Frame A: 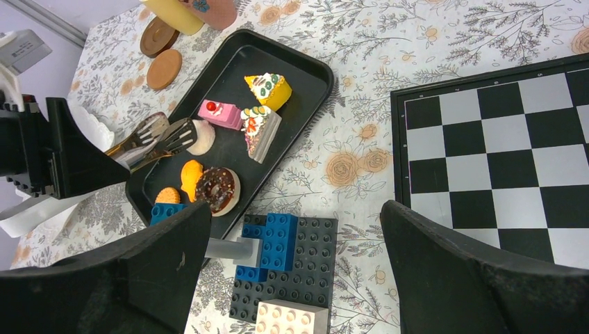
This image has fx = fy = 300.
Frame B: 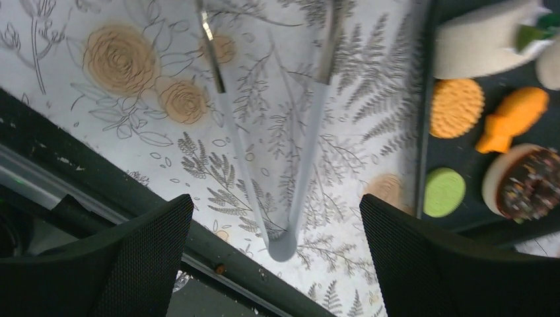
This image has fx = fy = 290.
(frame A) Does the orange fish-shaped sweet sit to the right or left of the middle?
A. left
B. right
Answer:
A
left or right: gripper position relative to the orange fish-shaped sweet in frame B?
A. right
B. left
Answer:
B
